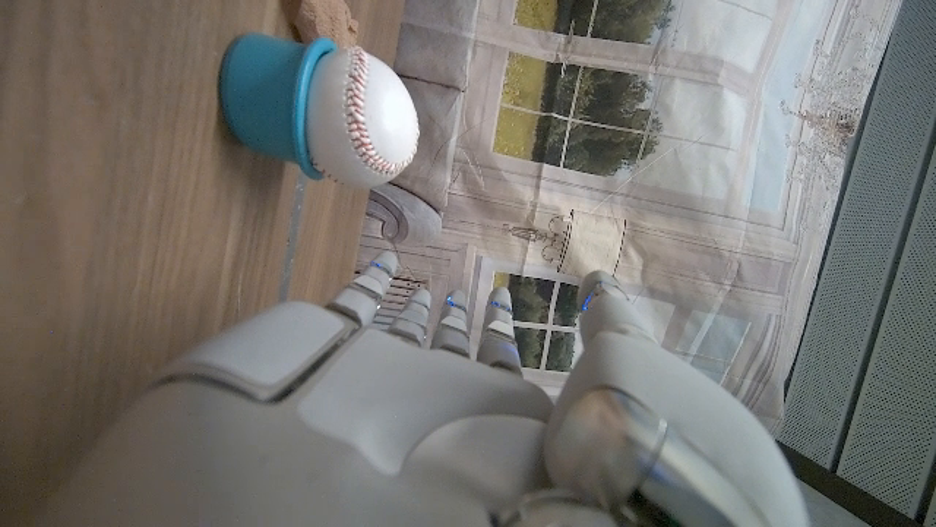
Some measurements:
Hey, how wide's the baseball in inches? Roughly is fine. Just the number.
2
